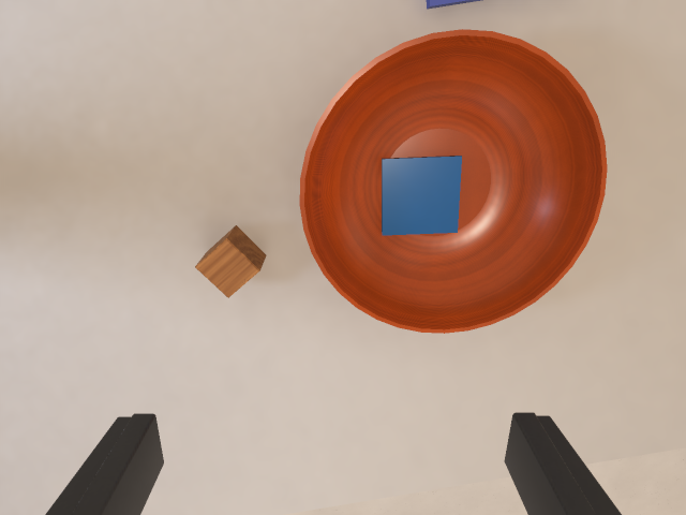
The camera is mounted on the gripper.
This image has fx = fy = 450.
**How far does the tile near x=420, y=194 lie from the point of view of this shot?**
32.3 cm

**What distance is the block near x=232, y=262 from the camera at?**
31.5 cm

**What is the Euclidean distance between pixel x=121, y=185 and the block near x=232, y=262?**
10.2 cm

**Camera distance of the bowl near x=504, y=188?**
32.7 cm

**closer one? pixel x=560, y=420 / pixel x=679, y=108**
pixel x=679, y=108

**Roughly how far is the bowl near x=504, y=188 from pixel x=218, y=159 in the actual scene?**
20.9 cm

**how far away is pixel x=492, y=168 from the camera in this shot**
32.3 cm

